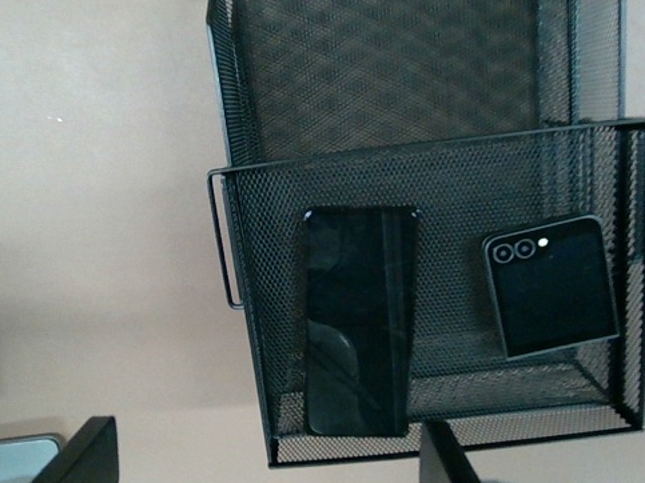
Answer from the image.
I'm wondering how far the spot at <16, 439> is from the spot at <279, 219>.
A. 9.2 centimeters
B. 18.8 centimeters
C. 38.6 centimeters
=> C. 38.6 centimeters
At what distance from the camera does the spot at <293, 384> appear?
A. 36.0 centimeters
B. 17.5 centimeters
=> A. 36.0 centimeters
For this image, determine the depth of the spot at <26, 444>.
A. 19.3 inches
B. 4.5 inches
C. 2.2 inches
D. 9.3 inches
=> A. 19.3 inches
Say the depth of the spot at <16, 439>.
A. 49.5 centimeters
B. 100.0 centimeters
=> A. 49.5 centimeters
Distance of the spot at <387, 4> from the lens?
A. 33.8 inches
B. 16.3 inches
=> B. 16.3 inches
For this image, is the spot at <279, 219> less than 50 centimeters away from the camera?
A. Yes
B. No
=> A. Yes
